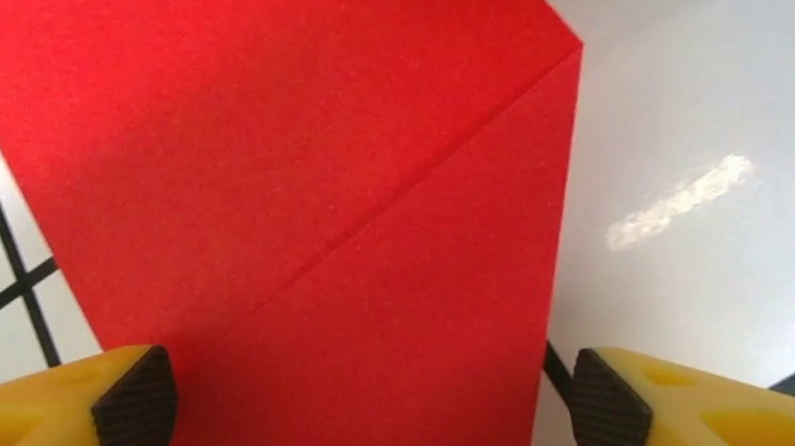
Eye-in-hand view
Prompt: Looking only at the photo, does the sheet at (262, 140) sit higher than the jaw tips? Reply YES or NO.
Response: YES

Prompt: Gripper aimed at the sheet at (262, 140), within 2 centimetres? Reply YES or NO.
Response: NO

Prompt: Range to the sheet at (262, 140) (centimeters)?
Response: 10.3 centimetres

